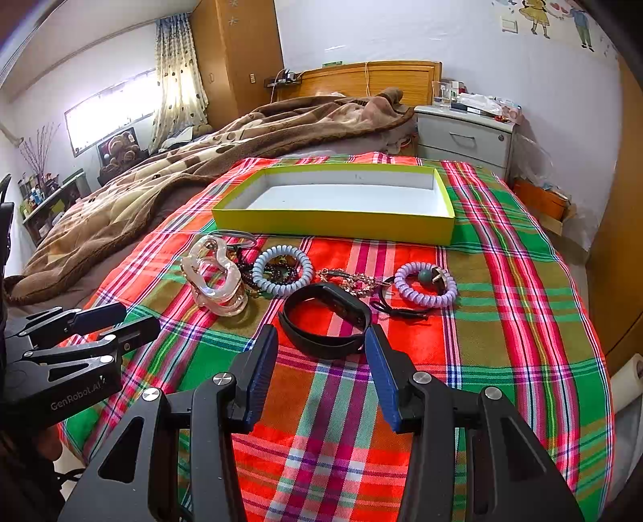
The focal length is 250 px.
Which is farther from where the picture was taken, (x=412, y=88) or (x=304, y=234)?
(x=412, y=88)

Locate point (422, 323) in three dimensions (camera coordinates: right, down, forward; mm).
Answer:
(75, 40, 169)

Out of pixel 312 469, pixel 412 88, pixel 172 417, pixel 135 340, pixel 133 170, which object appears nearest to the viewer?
pixel 172 417

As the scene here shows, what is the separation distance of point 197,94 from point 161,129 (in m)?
0.540

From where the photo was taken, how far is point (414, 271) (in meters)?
0.204

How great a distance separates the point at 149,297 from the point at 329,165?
310 millimetres

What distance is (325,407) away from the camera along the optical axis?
0.132 metres

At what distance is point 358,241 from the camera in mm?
250

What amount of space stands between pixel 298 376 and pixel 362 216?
15.7 centimetres

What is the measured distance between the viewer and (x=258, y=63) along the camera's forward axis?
154.5 centimetres

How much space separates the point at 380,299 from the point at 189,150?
131.7 cm

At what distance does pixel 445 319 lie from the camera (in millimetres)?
168

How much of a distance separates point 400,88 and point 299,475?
1573 millimetres

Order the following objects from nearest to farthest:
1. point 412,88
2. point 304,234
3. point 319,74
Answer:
point 304,234
point 412,88
point 319,74

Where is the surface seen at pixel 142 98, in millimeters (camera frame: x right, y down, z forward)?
(-1822, -1758, 1570)

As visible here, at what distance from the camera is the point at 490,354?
137 millimetres

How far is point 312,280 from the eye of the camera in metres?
0.218

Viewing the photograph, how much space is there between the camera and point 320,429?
12.2 centimetres

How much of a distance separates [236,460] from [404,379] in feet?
0.368

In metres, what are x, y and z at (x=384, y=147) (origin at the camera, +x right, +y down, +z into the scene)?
(0.242, -0.456, 0.824)

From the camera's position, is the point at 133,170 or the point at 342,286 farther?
the point at 133,170

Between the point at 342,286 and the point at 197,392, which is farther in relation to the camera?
the point at 342,286

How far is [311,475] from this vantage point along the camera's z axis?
10.0 cm
